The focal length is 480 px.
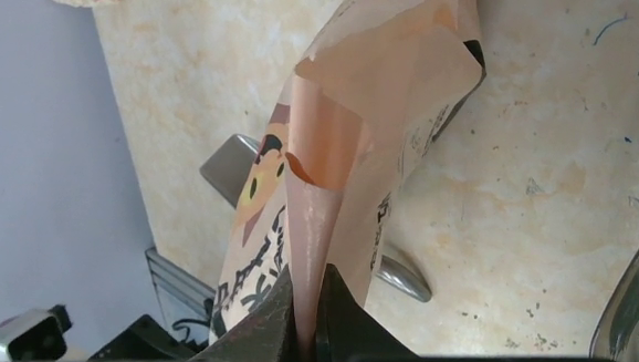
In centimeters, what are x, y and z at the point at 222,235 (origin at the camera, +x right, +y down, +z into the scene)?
(-12.8, 7.2, 63.6)

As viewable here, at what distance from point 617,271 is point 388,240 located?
179mm

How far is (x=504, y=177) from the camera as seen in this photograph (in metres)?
0.31

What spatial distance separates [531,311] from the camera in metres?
0.33

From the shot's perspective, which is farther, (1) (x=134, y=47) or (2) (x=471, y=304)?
(1) (x=134, y=47)

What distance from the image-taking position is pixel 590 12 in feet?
0.81

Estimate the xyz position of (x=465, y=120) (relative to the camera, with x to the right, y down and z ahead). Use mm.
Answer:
(98, -41, 321)

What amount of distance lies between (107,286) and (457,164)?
0.73 meters

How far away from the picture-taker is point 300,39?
0.41 meters

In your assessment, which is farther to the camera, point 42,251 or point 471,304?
point 42,251

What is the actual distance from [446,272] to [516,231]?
7.6 centimetres

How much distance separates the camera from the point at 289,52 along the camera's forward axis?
0.43 metres

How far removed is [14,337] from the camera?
35.1cm

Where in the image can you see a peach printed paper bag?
[379, 102]

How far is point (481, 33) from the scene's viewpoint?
0.964 feet

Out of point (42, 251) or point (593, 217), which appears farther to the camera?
point (42, 251)

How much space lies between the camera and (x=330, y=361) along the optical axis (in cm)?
7.4

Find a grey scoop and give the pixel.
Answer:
(230, 163)

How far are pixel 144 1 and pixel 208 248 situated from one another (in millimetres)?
331
